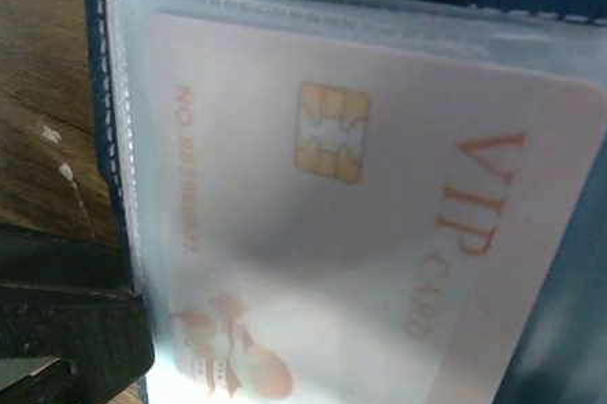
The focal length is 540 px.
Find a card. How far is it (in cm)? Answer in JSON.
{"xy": [351, 228], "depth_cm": 7.2}
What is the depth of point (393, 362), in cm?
7.9
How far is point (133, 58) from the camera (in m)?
0.075
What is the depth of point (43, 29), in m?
0.099
